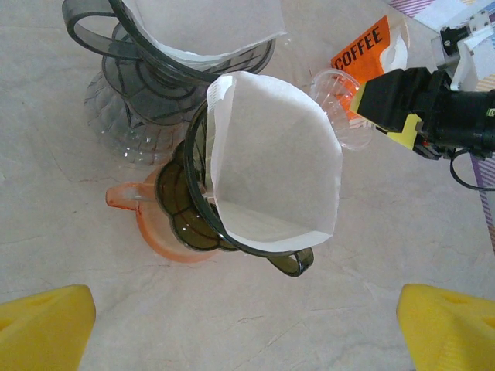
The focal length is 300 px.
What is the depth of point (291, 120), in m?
0.20
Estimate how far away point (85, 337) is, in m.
0.09
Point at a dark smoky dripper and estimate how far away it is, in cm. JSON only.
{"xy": [182, 205], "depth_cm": 22.6}
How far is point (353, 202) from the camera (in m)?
0.45
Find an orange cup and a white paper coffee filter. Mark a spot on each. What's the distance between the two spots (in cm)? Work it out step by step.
Orange cup: pixel (155, 232), depth ≈ 28.6 cm
White paper coffee filter: pixel (278, 166), depth ≈ 21.5 cm
Gap across the image ≈ 12.3 cm
Depth gap = 28.6 − 21.5 = 7.1 cm
Distance = √(gap across the image² + depth gap²) = √(12.3² + 7.1²) = 14.2 cm
